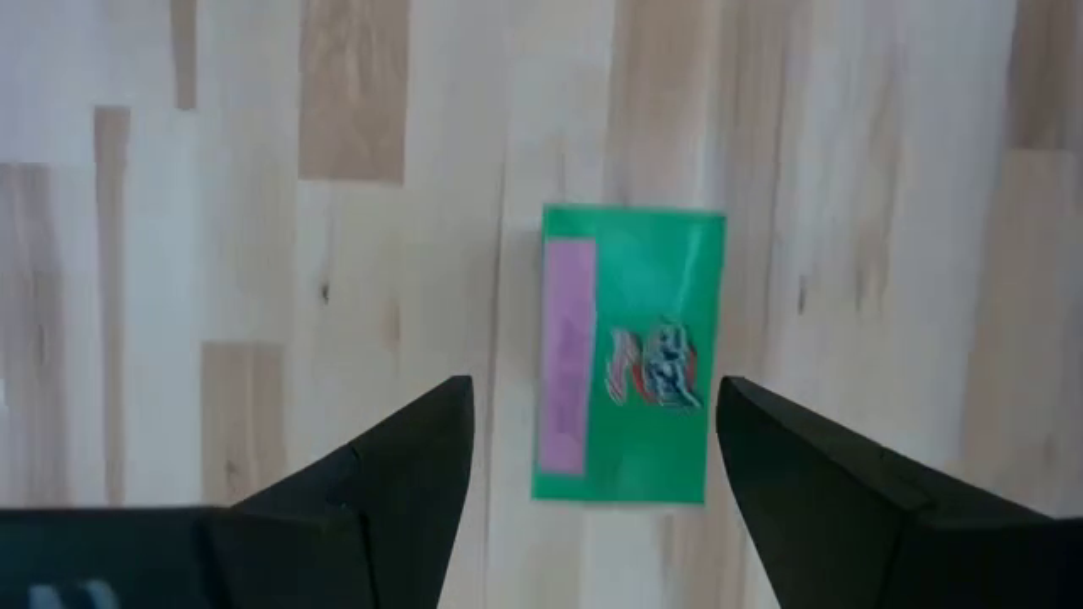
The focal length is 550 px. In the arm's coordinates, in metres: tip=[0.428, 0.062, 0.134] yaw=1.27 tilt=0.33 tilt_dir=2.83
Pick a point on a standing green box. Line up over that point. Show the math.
Standing green box: pixel (630, 352)
Where the gripper would land: (592, 389)
Gap right in the picture ≈ 0.008 m
Gap up in the picture ≈ 0.009 m
Picture right, in the arm's axes = (cos(yaw), sin(yaw)) = (cos(1.27), sin(1.27)) = (0.296, 0.955)
Picture up, in the arm's axes = (-sin(yaw), cos(yaw)) = (-0.955, 0.296)
Move = gap right × picture right + gap up × picture up = 0.008 × (0.296, 0.955) + 0.009 × (-0.955, 0.296) = (-0.006, 0.010) m
Target = tip + move = (0.428, 0.062) + (-0.006, 0.010) = (0.422, 0.072) m
Length of the move = √((-0.006)² + 0.010²) = 0.012 m
Lined up already (within 0.02 m)? 0.012 < 0.02, so yes
